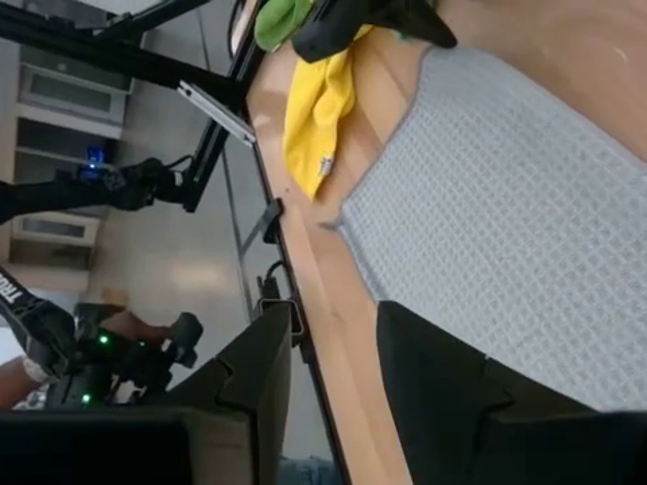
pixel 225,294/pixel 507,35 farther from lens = Pixel 225,294
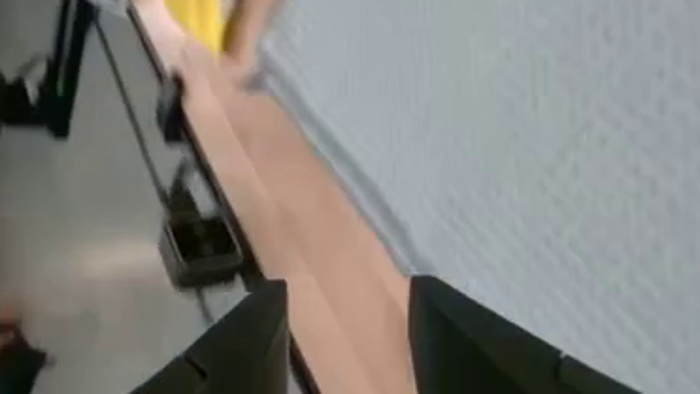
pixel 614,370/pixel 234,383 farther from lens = Pixel 614,370
